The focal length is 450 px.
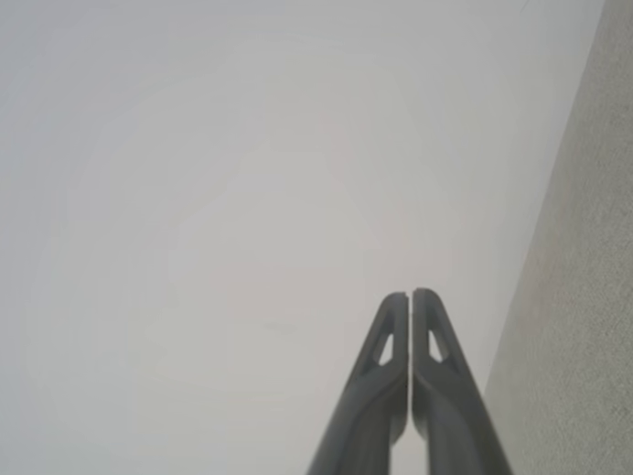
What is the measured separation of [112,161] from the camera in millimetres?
578

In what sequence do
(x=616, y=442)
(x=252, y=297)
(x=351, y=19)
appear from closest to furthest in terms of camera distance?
1. (x=616, y=442)
2. (x=351, y=19)
3. (x=252, y=297)

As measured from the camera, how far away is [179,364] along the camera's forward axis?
0.720 m

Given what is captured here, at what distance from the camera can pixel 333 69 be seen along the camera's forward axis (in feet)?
1.657

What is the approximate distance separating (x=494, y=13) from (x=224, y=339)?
0.558 m

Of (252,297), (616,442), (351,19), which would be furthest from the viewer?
(252,297)

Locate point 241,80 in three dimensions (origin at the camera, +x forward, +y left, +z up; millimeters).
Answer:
(521, 83, 176)

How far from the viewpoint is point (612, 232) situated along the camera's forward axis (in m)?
0.245

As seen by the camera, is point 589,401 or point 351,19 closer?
point 589,401

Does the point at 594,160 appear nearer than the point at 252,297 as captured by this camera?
Yes

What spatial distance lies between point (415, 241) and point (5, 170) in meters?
0.495

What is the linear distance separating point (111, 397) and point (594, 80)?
2.559ft

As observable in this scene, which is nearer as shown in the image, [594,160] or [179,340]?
[594,160]

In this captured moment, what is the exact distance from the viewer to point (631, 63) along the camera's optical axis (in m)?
0.234

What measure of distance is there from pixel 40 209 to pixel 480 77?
0.554 m

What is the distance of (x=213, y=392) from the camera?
74.0 cm

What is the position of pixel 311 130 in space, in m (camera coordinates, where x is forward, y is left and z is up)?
(0.533, 0.005, 0.125)

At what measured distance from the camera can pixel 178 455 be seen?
2.693 ft

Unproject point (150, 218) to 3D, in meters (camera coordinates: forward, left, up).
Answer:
(0.615, 0.206, 0.024)

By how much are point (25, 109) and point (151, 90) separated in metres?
0.139

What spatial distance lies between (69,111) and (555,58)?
1.806ft

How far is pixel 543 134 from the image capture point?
51.1 centimetres

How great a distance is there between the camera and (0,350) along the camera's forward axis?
719 mm
